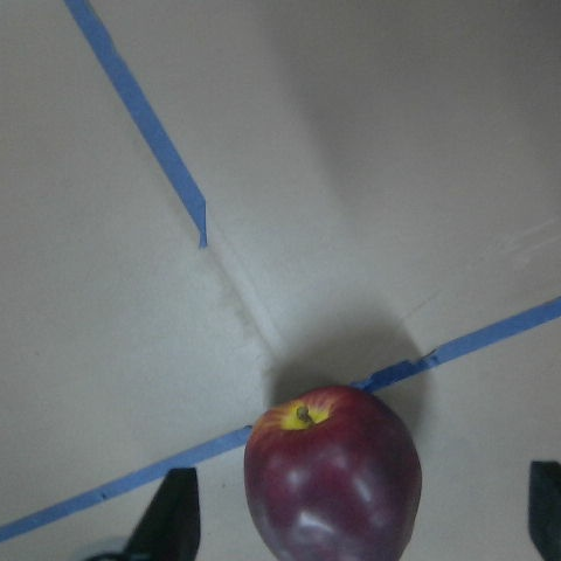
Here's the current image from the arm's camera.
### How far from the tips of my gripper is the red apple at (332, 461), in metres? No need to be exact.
My estimate: 0.05 metres.

